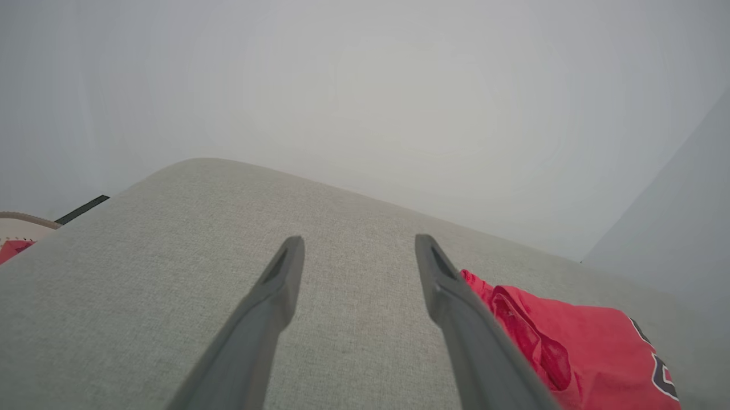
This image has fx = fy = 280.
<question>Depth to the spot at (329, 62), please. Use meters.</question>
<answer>0.512</answer>
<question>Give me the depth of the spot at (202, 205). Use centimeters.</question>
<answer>32.9</answer>
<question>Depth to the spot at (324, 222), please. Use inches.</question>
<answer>13.5</answer>
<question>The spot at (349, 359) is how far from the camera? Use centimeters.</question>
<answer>21.6</answer>
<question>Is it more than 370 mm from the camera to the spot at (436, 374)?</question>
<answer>no</answer>
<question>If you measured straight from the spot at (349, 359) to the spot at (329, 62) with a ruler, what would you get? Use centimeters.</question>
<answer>48.2</answer>
